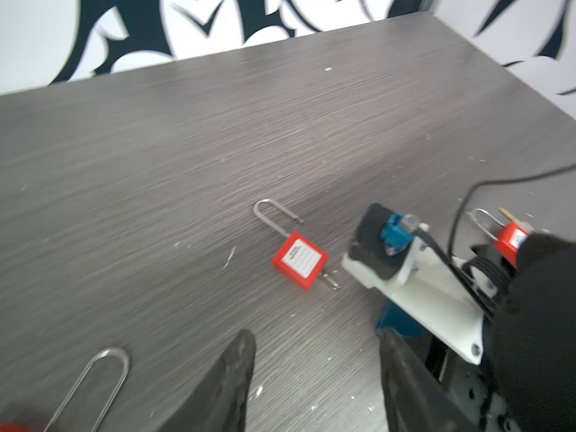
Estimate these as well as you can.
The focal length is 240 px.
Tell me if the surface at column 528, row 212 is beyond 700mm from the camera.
No
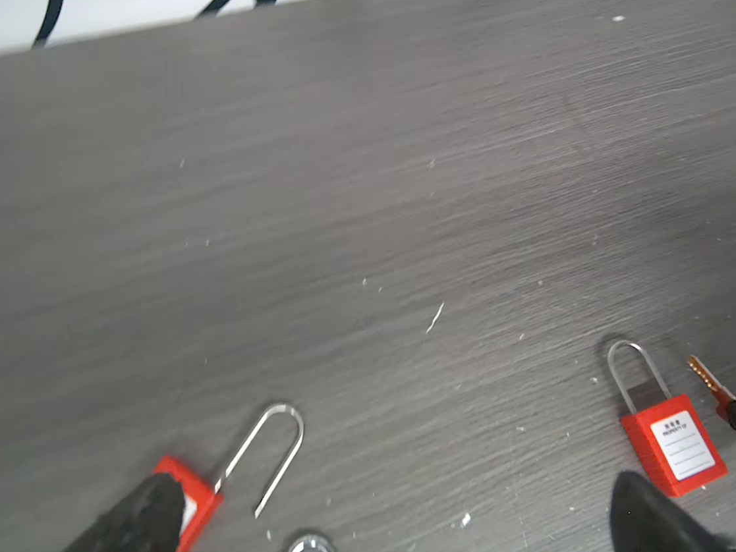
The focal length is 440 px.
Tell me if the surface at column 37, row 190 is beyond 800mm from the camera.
No
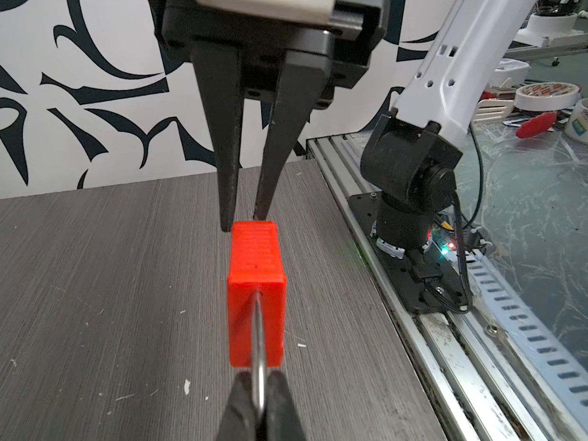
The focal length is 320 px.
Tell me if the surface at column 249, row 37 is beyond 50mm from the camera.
Yes
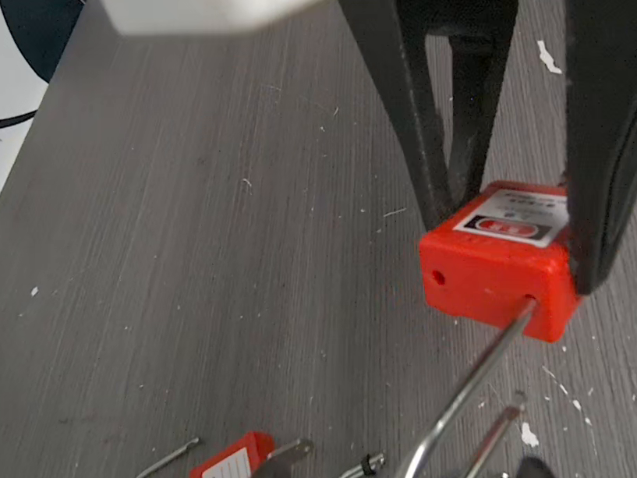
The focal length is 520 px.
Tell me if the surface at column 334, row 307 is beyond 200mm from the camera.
Yes
